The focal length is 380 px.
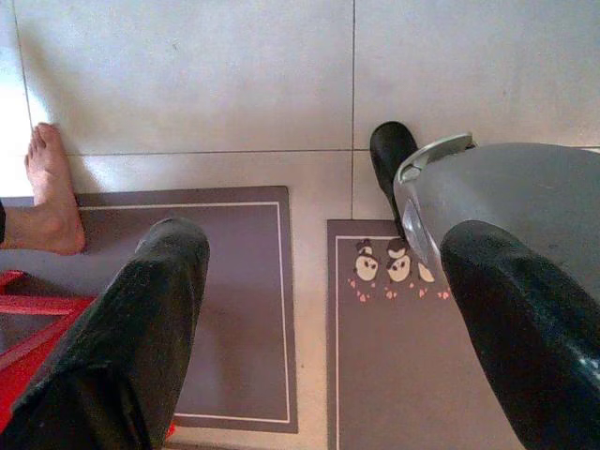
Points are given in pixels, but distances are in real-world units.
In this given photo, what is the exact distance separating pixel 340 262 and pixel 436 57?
0.348 metres

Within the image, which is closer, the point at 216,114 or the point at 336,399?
the point at 216,114

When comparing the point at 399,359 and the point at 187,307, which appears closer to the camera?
the point at 187,307

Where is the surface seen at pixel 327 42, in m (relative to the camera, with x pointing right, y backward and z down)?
(0.039, -0.578, -0.273)

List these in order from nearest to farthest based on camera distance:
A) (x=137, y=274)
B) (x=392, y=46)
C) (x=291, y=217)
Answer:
(x=137, y=274) < (x=392, y=46) < (x=291, y=217)

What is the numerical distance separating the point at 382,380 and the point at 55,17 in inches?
32.36

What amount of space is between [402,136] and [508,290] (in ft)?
1.717

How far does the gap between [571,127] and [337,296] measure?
1.428 feet

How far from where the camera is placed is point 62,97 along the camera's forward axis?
2.118 ft

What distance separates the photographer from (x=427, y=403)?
67.9 cm

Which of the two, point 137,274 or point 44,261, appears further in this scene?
point 44,261

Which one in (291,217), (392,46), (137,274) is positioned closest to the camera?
(137,274)

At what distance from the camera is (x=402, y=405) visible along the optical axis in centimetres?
68.7

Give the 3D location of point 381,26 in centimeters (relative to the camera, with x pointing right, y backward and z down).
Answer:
(11.7, -56.5, -29.1)

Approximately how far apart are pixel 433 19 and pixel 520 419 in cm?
60.5

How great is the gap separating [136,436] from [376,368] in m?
0.675

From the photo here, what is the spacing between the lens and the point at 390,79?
0.577 m

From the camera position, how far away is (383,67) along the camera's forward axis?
0.575m

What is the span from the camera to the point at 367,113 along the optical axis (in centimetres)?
59.3

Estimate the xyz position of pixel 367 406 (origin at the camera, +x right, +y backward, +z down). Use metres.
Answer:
(0.119, -0.697, 0.334)

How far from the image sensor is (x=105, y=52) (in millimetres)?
620

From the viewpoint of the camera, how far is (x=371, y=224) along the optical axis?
630 millimetres

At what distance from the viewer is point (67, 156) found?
66.9cm
